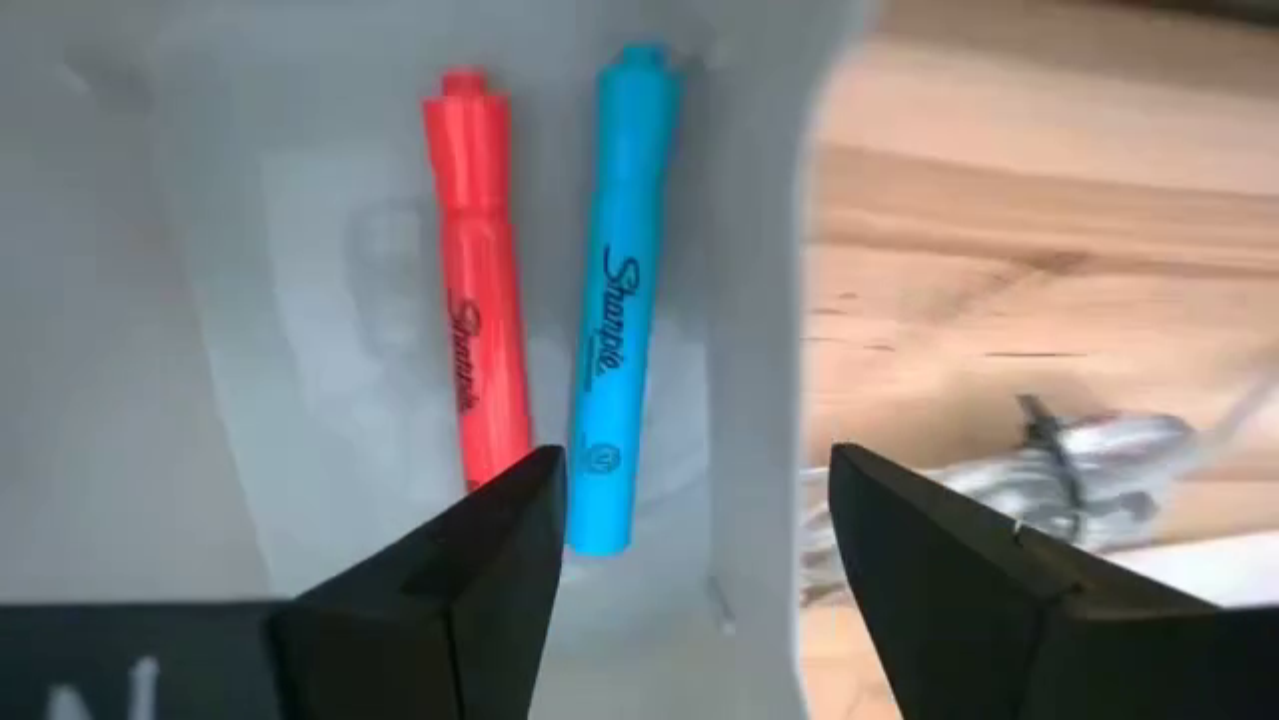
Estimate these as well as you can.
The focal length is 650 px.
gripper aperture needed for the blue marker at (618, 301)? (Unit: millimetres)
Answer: 16 millimetres
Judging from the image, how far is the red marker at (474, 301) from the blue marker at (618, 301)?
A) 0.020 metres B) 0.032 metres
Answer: B) 0.032 metres
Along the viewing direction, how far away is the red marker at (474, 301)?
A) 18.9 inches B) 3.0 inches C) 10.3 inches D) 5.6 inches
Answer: D) 5.6 inches
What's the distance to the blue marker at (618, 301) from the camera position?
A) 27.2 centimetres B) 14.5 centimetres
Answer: B) 14.5 centimetres
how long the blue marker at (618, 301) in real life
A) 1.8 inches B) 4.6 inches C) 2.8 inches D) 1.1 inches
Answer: B) 4.6 inches
